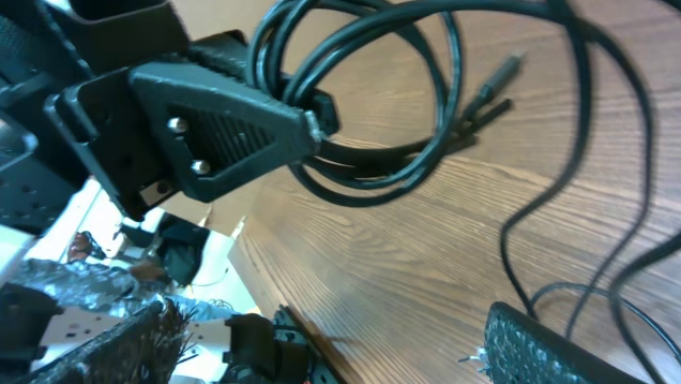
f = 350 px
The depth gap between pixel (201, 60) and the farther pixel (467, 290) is 27.4cm.
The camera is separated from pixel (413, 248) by 51.7cm.
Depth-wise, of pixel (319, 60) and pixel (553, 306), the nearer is pixel (319, 60).
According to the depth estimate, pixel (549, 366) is 6.9cm from the camera.
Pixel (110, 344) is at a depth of 6.7cm.
